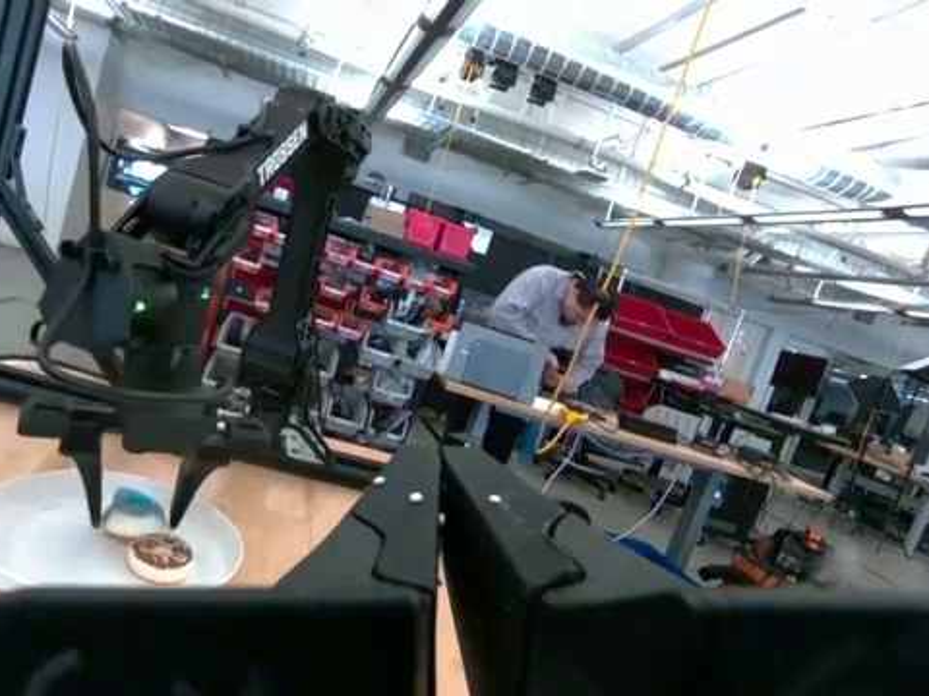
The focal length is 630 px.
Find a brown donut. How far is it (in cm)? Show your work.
Position in the image: (159, 557)
Edge pixels: (128, 558), (192, 558)
Size in pixels = 192 - 128 = 64 px
True size ≈ 4.5 cm
Distance from the camera = focal length × true size / size in pixels = 630 × 4.5 / 64 = 44.3 cm
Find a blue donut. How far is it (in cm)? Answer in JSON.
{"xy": [134, 507], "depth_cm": 51.9}
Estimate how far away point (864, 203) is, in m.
4.15
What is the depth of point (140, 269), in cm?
39.3
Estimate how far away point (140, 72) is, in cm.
461.4
